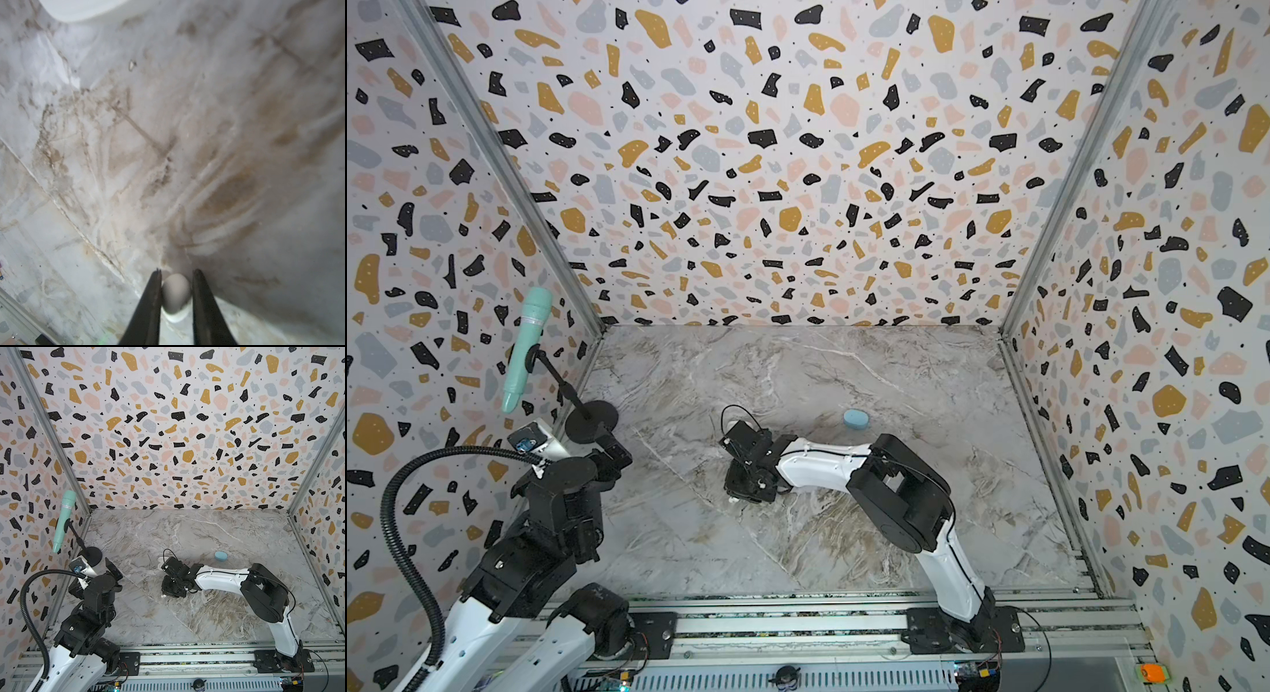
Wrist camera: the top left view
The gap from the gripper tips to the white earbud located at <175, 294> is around 0.5 centimetres.
